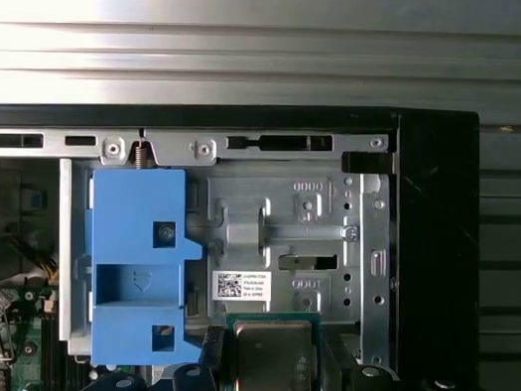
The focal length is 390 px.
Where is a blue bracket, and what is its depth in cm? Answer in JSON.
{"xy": [142, 249], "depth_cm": 16.4}
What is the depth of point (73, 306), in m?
0.168
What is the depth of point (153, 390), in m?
0.104
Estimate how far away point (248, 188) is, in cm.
17.4
